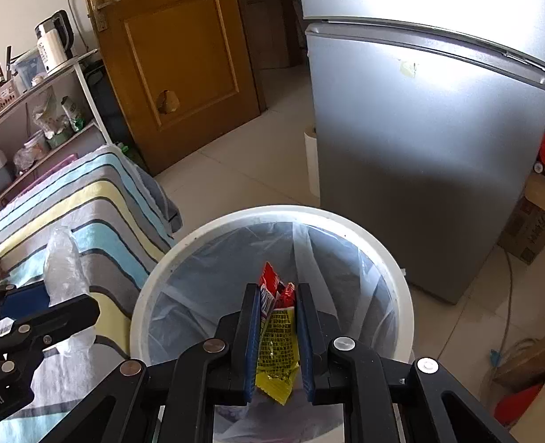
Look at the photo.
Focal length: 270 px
[request] I'd like the distance from the camera to the spot at pixel (167, 164). Round it.
[reply] Approximately 1.35 m.
[request] What distance separates the yellow-red sachet at pixel (277, 339) from the camera? Round it.
[reply] Approximately 0.11 m.
[request] Say the depth of the white lined bin at pixel (171, 264). Round it.
[reply] Approximately 0.26 m.
